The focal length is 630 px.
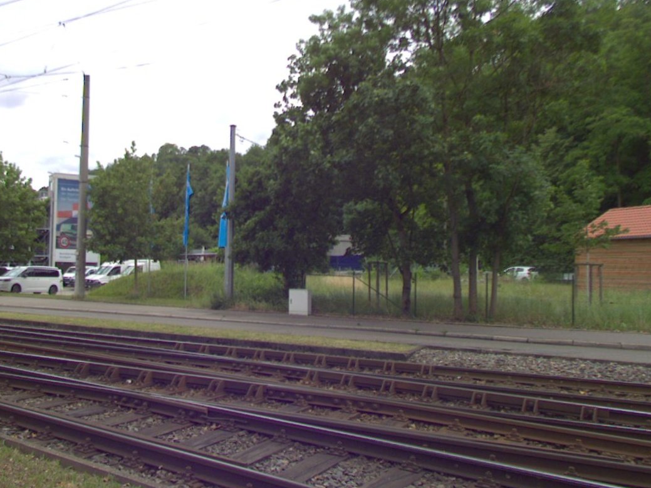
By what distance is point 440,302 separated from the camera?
79.9 feet

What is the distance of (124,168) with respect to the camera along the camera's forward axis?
29551 mm

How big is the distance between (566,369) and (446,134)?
12.0 meters

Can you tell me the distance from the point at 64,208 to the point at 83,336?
2070 inches

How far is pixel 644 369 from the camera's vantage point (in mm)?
10939

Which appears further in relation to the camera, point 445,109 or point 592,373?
point 445,109

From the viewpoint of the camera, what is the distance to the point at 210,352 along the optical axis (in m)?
12.0

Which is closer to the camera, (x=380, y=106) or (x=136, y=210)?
(x=380, y=106)

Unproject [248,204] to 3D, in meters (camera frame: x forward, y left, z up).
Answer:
(26.00, 3.25, 1.59)

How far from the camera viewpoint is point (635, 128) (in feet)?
174

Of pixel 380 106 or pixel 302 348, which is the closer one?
pixel 302 348

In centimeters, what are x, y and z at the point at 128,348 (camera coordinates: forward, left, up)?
(1160, 379, -197)

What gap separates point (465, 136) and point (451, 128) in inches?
153

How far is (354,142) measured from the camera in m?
23.4

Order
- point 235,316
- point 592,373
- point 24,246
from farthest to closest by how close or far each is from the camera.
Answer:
point 24,246 → point 235,316 → point 592,373

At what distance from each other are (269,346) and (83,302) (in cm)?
2000

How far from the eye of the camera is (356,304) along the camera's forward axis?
24.3 meters

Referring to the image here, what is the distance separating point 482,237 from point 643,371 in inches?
429

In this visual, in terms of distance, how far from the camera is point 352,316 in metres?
23.6

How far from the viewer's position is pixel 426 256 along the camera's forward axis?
2325cm

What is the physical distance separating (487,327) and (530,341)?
309 centimetres

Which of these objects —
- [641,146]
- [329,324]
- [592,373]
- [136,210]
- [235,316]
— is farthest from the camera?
[641,146]

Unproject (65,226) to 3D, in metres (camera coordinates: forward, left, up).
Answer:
(61.10, 26.75, 1.77)
